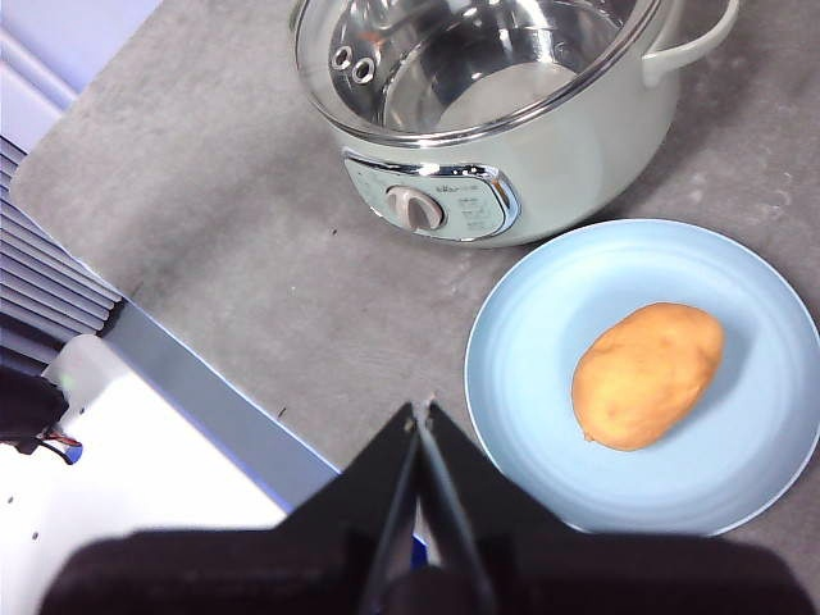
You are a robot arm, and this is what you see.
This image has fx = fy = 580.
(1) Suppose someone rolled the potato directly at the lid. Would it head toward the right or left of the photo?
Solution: Left
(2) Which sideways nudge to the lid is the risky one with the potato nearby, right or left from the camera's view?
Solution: Right
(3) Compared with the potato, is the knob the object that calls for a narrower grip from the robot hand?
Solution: Yes
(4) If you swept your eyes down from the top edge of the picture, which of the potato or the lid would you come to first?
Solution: The lid
